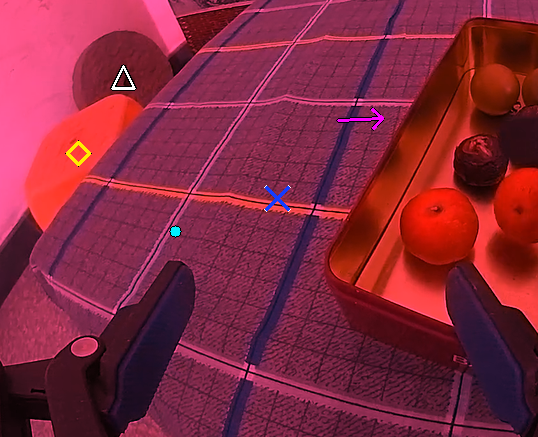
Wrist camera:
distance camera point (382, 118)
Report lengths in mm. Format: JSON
{"answer_mm": 278}
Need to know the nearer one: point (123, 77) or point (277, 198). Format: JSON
{"answer": "point (277, 198)"}
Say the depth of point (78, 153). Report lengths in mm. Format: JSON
{"answer_mm": 769}
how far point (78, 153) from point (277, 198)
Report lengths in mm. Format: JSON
{"answer_mm": 665}
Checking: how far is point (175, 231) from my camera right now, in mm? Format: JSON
{"answer_mm": 279}
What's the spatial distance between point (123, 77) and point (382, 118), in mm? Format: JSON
{"answer_mm": 1484}
